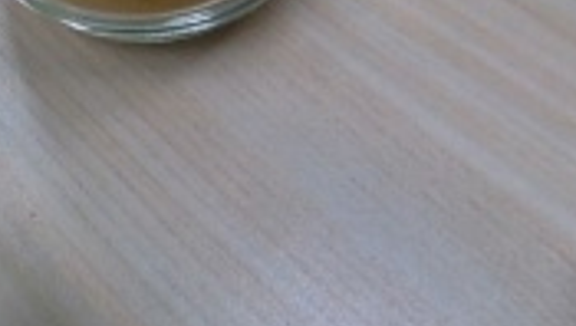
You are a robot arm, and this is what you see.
point [77, 284]/point [159, 90] farther from lens	point [159, 90]
camera-to-point [393, 139] distance (millimeters)	153
point-to-point distance point [77, 284]–point [432, 307] (millimeters)	68
estimated depth of point [294, 288] (millimeters)	138
point [182, 21] camera range (millimeters)	153
camera depth of point [278, 130] (millimeters)	153
depth to point [432, 307] (millimeters)	137
est. distance point [278, 130] to point [393, 139] (millimeters)	24
